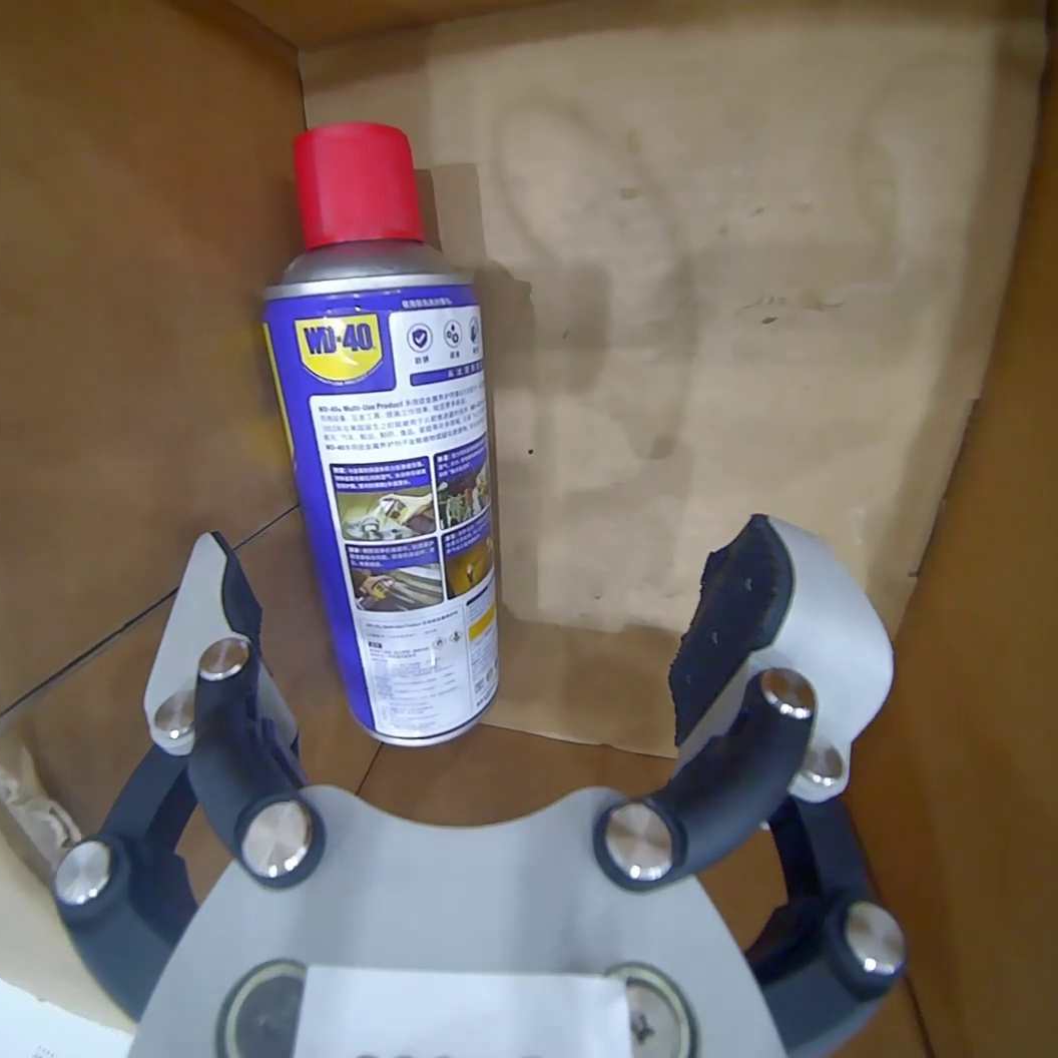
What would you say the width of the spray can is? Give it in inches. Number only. 2.3
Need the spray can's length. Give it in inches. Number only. 7.6
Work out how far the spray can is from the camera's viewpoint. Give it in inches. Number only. 5.1
